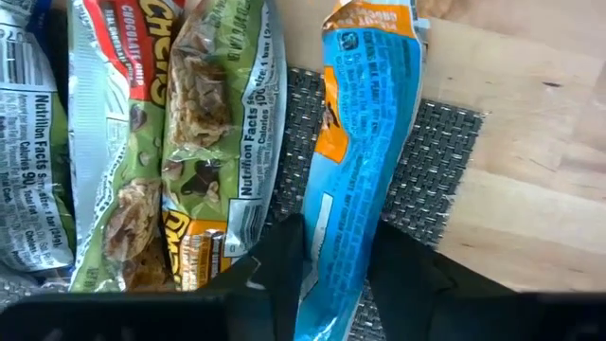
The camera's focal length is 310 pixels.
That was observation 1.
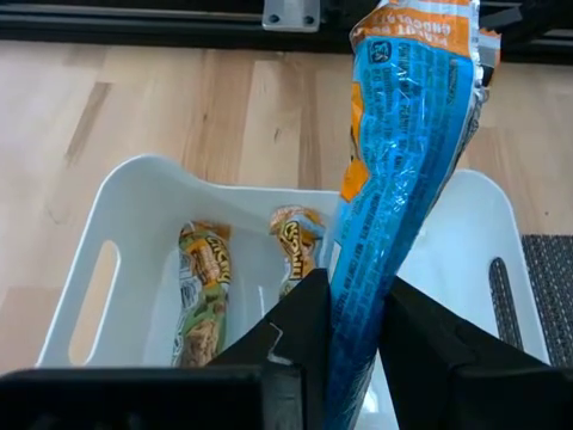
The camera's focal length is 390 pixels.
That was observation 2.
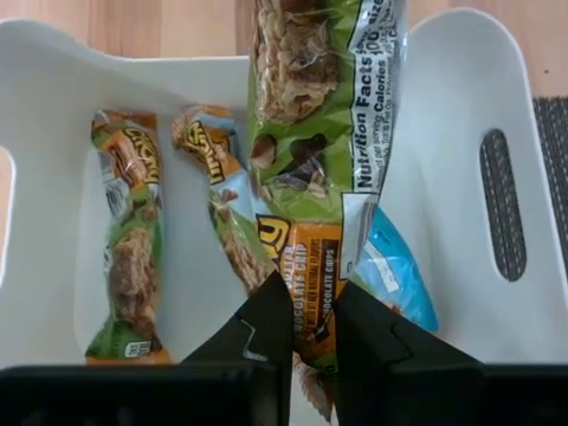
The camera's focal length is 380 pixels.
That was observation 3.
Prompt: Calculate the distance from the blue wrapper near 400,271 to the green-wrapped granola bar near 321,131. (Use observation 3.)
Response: 10.0cm.

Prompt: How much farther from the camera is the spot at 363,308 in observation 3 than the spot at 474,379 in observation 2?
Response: 3.0cm.

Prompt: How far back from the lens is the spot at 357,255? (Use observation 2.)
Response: 8.5cm.

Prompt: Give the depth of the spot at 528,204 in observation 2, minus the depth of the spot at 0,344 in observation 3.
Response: 13.8cm.

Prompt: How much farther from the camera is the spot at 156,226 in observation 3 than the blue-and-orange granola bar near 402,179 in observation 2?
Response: 8.8cm.

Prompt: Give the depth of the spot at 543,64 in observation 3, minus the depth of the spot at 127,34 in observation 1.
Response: 14.6cm.

